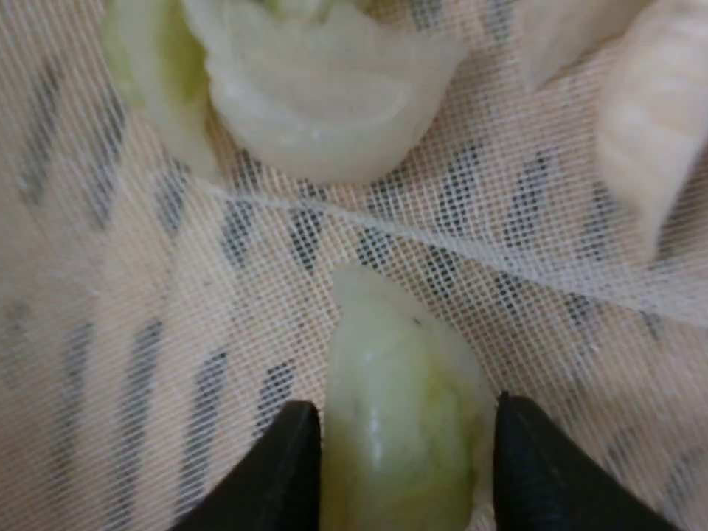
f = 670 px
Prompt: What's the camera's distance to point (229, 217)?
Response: Close to 127mm.

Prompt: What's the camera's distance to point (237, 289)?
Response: Close to 127mm.

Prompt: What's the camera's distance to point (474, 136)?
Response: Close to 119mm.

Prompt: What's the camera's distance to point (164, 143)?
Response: Close to 125mm.

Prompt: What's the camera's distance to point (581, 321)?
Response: Close to 124mm.

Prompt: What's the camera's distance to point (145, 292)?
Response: Close to 129mm.

